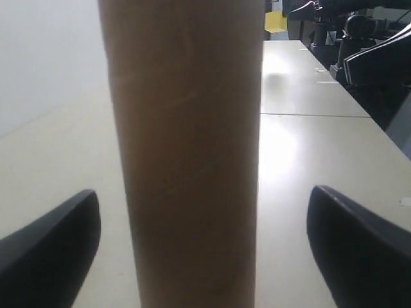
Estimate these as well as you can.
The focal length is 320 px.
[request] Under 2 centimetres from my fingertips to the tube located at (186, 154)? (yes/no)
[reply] No
